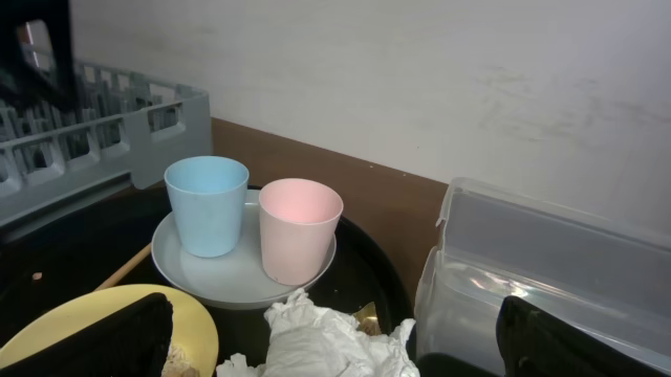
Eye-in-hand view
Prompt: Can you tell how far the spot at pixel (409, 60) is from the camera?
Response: 55.2 cm.

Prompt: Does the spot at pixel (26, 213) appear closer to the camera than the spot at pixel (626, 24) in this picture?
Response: Yep.

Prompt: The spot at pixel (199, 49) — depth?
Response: Roughly 68.4 cm.

